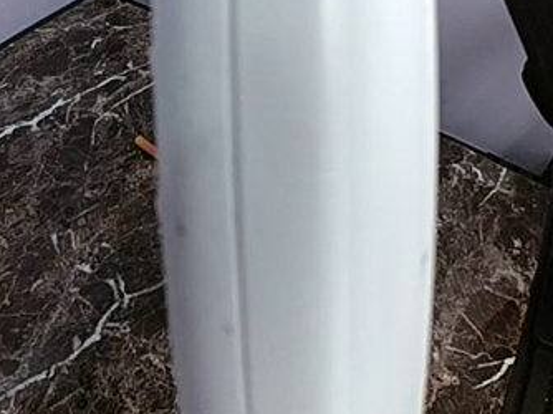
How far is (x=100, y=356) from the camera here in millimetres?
433

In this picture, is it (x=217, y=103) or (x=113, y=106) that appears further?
(x=113, y=106)

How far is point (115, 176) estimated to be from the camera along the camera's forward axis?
562mm

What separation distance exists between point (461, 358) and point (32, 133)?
49.3 cm

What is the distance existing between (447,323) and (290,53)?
50.4cm

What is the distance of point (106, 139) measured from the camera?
0.592 meters

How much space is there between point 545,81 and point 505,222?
0.530m

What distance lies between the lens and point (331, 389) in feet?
0.141

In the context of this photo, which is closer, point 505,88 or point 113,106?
point 113,106

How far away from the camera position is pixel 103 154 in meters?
0.578

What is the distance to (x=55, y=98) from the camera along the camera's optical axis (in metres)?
0.625

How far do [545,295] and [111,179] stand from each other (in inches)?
17.86

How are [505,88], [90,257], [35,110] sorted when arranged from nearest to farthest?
[90,257] → [35,110] → [505,88]

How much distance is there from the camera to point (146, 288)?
48.2cm

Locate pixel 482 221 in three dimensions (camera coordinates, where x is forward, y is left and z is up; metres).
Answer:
(0.599, -0.226, -0.018)

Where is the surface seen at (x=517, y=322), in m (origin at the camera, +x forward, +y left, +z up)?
(0.512, -0.232, -0.116)

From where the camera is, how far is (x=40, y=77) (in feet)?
2.122

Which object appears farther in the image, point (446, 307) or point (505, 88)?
point (505, 88)

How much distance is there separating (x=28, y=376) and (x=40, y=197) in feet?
0.620

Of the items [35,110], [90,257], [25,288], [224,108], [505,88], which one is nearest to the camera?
[224,108]

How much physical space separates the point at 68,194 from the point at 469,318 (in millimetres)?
403

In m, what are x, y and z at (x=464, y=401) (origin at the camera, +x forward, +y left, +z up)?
(0.450, -0.158, -0.169)

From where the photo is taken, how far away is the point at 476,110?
714mm
